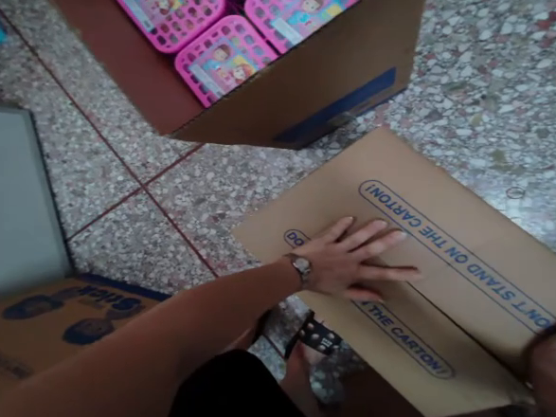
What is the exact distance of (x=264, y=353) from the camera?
36.22 inches

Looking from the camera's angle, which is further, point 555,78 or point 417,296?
point 555,78

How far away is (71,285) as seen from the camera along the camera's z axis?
1.03 meters

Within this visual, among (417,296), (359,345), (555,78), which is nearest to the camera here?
(417,296)

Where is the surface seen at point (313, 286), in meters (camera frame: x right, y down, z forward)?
(0.048, 0.134, 0.411)

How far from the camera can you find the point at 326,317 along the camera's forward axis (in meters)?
0.45

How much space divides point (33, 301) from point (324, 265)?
3.147 feet

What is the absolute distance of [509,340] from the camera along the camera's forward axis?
361mm

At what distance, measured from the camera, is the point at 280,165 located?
733mm

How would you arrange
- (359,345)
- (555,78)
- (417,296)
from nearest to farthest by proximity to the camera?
(417,296), (359,345), (555,78)

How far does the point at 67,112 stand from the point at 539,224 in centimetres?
133.5

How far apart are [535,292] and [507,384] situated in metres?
0.15

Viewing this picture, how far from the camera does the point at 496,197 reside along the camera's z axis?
1.916ft

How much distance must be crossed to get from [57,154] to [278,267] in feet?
3.46

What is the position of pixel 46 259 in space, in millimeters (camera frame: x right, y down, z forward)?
(-769, 217, 1053)

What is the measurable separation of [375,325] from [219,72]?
511mm

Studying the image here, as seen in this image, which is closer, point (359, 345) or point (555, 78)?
point (359, 345)

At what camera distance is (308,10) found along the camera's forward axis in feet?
1.10

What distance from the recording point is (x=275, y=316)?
86.2cm

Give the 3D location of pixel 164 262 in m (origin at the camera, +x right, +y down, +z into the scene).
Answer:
(-0.353, 0.217, 0.981)

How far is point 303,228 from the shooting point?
1.386 feet

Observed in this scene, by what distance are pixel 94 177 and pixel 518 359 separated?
113.9 centimetres
